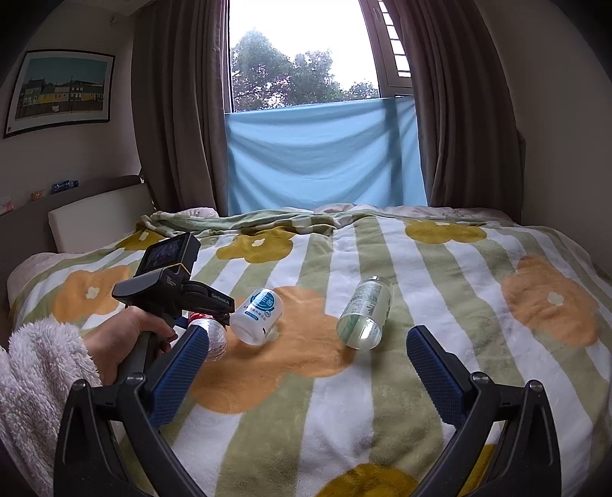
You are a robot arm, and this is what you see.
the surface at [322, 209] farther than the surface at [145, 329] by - 81 cm
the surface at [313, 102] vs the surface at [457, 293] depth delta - 71 cm
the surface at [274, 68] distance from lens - 100 cm
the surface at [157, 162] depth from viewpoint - 107 cm
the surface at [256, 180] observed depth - 124 cm
